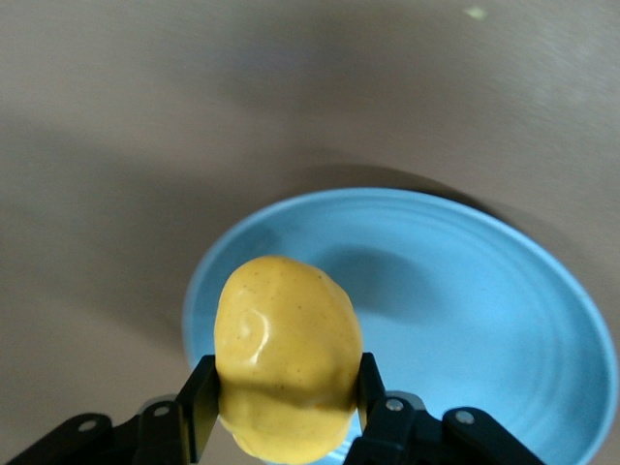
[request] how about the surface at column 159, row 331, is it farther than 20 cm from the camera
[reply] Yes.
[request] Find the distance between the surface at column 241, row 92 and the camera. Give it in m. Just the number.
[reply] 0.164
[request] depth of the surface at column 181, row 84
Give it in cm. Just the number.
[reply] 17.0
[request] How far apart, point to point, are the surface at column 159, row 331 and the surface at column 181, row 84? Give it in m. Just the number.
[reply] 0.155
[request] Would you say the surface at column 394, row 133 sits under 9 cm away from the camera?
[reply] No.
